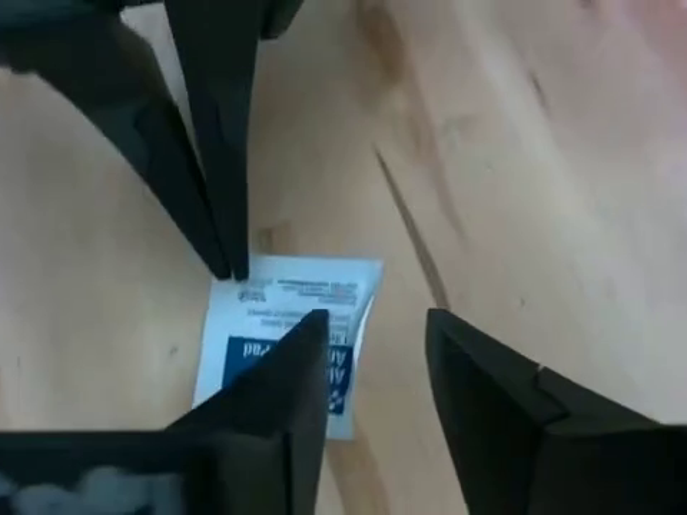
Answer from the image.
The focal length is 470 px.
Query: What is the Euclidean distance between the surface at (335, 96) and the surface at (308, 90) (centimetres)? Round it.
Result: 1
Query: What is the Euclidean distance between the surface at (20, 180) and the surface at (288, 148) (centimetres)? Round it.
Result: 9
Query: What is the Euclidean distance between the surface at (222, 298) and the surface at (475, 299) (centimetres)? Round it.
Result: 7
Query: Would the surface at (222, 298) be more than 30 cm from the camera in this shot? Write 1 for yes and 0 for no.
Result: 0
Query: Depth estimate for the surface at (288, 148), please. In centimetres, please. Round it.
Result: 15
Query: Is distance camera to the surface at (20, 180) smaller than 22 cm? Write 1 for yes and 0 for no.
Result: 1
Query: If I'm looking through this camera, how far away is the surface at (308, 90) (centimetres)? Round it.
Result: 16
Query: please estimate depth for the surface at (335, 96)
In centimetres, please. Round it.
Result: 15
